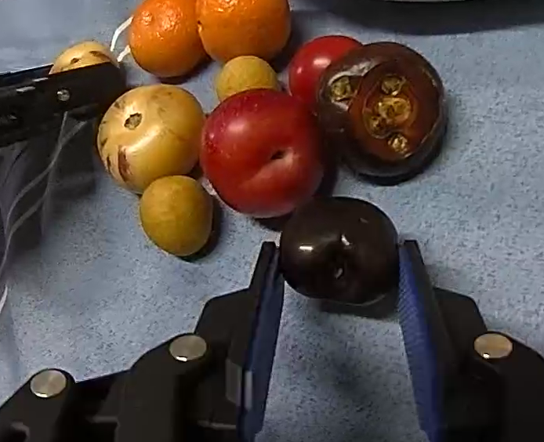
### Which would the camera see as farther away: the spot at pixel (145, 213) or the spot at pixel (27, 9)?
spot at pixel (27, 9)

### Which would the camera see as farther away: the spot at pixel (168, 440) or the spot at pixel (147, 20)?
spot at pixel (147, 20)

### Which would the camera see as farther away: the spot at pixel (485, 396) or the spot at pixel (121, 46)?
spot at pixel (121, 46)

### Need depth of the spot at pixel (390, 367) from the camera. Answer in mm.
128

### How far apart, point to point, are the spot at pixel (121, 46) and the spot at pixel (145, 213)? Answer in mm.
141

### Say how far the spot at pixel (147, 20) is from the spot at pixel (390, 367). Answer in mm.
184

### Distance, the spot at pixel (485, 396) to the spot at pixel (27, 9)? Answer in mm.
443

